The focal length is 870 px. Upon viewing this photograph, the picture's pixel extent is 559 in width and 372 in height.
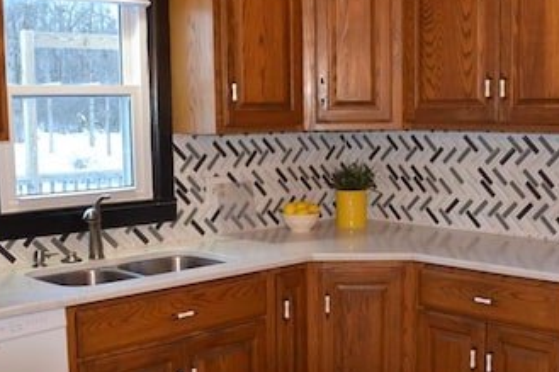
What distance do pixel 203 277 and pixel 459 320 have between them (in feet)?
3.35

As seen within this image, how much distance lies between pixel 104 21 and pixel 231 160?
2.82ft

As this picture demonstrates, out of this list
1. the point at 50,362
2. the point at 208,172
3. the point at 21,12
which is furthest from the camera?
the point at 208,172

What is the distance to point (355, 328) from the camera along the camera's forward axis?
358cm

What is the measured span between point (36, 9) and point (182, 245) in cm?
113

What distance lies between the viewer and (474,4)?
11.7ft

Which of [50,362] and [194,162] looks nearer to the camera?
[50,362]

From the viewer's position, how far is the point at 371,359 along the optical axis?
11.8 ft

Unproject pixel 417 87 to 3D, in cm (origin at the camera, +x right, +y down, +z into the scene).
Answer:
(60, -43, 380)

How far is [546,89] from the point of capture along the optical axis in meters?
3.38

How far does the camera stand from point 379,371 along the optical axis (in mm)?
3597

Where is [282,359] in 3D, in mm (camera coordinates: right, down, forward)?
(14, 701, 3496)

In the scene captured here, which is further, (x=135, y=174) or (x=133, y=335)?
(x=135, y=174)

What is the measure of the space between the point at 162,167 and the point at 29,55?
727 millimetres

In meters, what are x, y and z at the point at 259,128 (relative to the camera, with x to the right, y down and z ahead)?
(-0.09, -0.25, 3.72)

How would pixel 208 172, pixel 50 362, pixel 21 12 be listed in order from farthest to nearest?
1. pixel 208 172
2. pixel 21 12
3. pixel 50 362

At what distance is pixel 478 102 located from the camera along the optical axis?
359cm

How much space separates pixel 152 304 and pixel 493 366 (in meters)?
1.30

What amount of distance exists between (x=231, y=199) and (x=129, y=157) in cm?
55

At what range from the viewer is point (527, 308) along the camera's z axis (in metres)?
3.12

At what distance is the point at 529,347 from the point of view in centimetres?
313

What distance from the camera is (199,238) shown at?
12.7 ft
